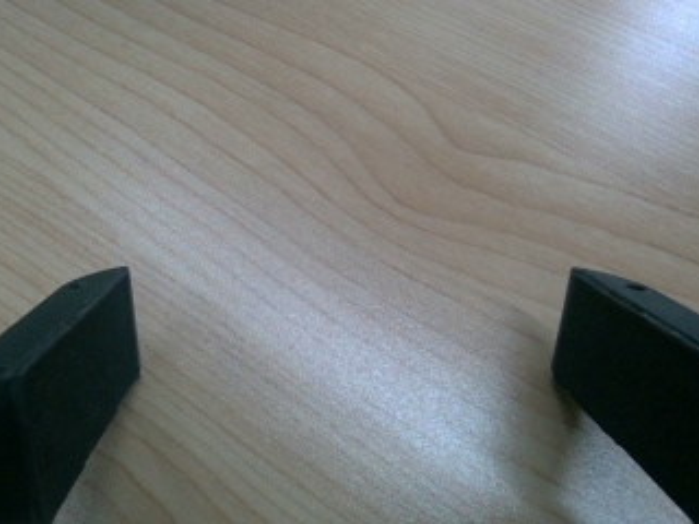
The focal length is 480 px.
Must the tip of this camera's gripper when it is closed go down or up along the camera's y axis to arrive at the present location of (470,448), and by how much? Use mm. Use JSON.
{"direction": "down", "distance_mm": 28}

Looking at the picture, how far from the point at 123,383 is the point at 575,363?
0.081m

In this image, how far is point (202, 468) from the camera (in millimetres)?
90

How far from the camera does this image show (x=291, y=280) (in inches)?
4.30

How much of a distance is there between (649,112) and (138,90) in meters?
0.146

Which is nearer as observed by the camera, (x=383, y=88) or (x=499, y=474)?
(x=499, y=474)

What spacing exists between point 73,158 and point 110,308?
68mm

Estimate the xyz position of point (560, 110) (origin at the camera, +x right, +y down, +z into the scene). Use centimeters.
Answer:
(5.9, -4.3, 14.0)

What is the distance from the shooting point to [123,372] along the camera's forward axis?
0.263 feet

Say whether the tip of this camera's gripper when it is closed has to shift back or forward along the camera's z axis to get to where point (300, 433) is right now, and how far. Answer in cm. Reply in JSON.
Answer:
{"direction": "back", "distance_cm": 1.8}

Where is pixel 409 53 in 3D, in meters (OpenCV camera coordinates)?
(0.018, -0.064, 0.147)

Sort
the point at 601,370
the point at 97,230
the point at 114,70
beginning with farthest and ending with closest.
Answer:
the point at 114,70 → the point at 97,230 → the point at 601,370

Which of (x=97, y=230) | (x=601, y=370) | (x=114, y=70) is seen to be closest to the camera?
(x=601, y=370)

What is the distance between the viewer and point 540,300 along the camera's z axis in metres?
0.112

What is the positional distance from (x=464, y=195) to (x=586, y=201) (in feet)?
0.101

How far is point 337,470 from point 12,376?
0.061 metres

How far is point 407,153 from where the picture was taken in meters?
0.129

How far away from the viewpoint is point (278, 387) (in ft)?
0.322

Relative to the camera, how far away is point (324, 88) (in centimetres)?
13.8

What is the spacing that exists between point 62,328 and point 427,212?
0.086 meters

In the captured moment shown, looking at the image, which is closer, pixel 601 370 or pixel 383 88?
pixel 601 370

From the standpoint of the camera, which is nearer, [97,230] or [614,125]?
[97,230]

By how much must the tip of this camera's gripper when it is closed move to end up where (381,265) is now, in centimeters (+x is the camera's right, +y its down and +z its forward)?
(1.0, -0.8, 0.0)

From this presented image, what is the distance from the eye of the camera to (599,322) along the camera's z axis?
0.081 m

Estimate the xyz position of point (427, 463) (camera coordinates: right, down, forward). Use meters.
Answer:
(0.015, 0.039, 0.094)

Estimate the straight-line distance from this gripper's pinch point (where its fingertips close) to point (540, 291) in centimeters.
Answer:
4.6

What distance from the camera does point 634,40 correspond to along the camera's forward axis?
15.6cm
